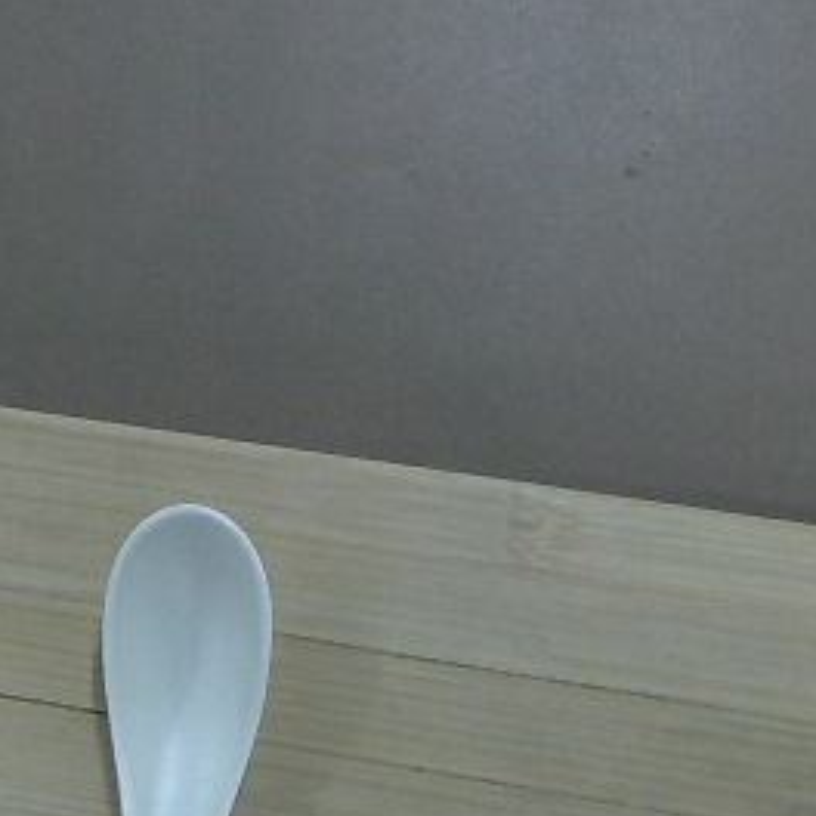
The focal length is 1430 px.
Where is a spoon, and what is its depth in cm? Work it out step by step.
Position in the image: (190, 585)
Endpoints: (112, 741), (251, 741)
Span in the image = 251 - 112 = 139 px
Real span: about 2.9 cm
Distance from the camera = focal length * real span / span in the image = 1430 * 2.9 / 139 = 29.8 cm
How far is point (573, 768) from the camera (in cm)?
30.2
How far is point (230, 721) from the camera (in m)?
0.30
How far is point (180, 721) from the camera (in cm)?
29.9
